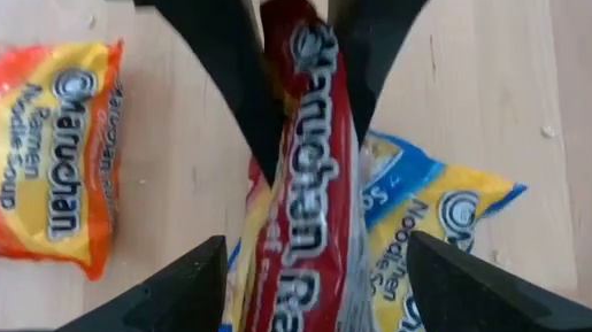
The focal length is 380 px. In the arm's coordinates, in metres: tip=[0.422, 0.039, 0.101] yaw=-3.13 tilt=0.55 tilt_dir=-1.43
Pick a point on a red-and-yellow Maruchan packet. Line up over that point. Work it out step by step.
Red-and-yellow Maruchan packet: at (18, 122)
Spot straight below the gripper: (320, 250)
Offset right in the picture: about -0.148 m
Offset up in the picture: about 0.065 m
Picture right, in the arm's axes = (cos(yaw), sin(yaw)) = (cos(-3.13), sin(-3.13)) = (-1.000, -0.012)
Picture up, in the arm's axes = (-sin(yaw), cos(yaw)) = (0.012, -1.000)
Move = offset right * picture right + offset up * picture up = -0.148 * (-1.000, -0.012) + 0.065 * (0.012, -1.000) = (0.149, -0.063) m
Goal = tip + move = (0.422, 0.039) + (0.149, -0.063) = (0.571, -0.024) m
Length of the move = sqrt(0.149^2 + (-0.063)^2) = 0.162 m
Lined up to begin with (within 0.02 m)? 0.162 >= 0.02, so no
